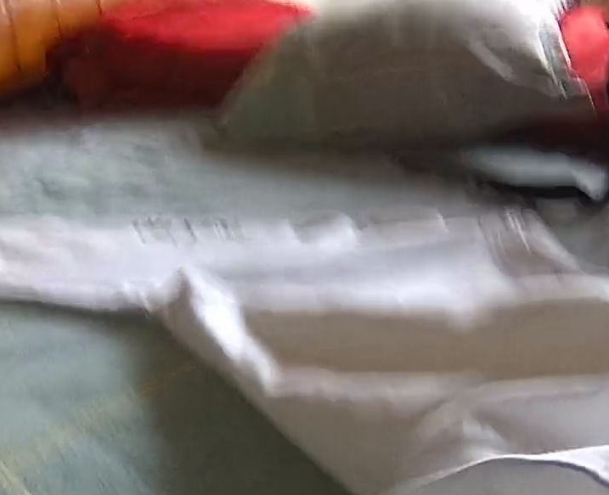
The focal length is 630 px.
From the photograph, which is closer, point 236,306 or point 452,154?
point 236,306

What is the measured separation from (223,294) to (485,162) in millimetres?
354

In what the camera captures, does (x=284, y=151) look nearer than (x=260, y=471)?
No

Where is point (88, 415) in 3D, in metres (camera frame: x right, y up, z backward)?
(-0.101, -0.075, -0.273)

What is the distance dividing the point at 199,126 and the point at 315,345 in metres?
0.651

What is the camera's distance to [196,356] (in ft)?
1.026

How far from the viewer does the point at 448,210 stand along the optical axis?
19.61 inches

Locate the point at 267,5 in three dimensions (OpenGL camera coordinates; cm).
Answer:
(-7.6, 50.7, -124.5)

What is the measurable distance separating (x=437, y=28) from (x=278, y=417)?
568 mm

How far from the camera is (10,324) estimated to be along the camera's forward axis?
365mm

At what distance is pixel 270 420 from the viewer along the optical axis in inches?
10.31

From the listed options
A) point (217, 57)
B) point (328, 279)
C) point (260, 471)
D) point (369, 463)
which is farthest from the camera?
point (217, 57)

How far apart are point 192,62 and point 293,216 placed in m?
0.580

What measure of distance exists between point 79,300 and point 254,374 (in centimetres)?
17.4

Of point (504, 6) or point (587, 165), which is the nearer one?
point (587, 165)

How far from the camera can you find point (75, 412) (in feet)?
0.906

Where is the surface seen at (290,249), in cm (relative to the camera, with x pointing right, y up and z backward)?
(-1.0, -0.1, -43.1)

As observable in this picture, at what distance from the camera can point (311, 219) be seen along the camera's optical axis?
0.502 metres

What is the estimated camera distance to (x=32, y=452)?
25.1cm

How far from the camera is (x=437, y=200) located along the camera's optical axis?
0.522m

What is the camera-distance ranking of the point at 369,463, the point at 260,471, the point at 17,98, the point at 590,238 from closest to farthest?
the point at 369,463 < the point at 260,471 < the point at 590,238 < the point at 17,98

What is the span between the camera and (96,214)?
554mm

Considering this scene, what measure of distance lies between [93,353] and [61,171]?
454 mm
